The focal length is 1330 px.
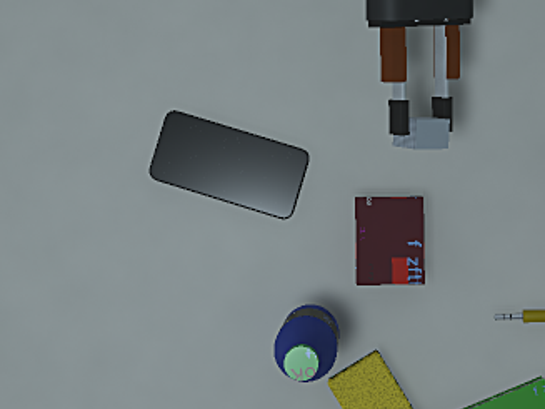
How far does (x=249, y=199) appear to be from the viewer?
139.4 centimetres

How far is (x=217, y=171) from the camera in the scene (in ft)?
4.579

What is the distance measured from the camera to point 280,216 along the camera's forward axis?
1392 mm

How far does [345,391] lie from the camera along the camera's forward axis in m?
1.375

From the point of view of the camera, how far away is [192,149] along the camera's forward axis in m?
1.397

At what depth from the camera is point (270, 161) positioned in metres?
1.392

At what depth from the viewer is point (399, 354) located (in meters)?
1.395

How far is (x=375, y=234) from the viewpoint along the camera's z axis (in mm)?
1366

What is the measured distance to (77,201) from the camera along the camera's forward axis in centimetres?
141.4
